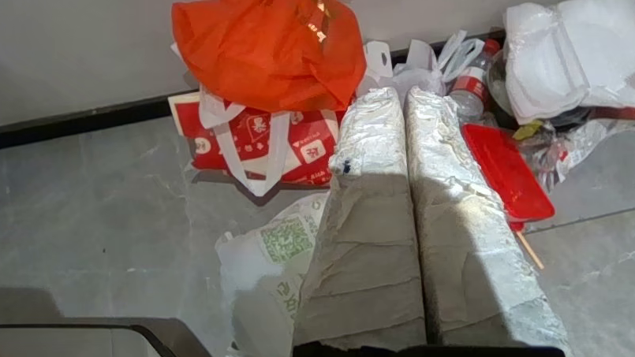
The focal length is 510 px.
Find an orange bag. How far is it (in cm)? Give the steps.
Position in the image: (269, 40)
Opposite edges: (175, 38), (359, 31)
Size in the image = √((359 − 175)² + (38 − 31)²) = 184 px
Physical size ≈ 23.3 cm
Distance = focal length × physical size / size in the image = 510 × 23.3 / 184 = 64.6 cm
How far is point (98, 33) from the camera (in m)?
0.755
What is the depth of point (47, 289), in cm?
74.6
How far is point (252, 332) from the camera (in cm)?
58.7
